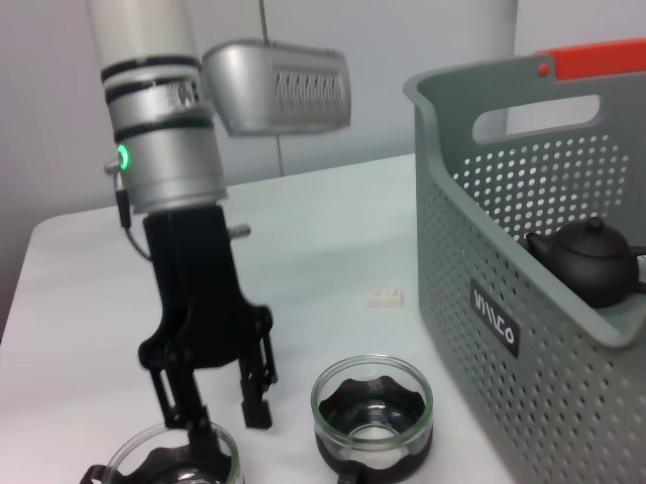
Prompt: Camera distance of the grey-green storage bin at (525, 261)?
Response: Approximately 0.297 metres.

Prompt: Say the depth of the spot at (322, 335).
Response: Approximately 0.504 metres.

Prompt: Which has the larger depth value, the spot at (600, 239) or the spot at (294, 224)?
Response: The spot at (294, 224).

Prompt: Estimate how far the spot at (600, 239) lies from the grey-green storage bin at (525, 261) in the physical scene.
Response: Approximately 0.226 metres.

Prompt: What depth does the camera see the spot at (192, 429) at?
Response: Approximately 0.356 metres.

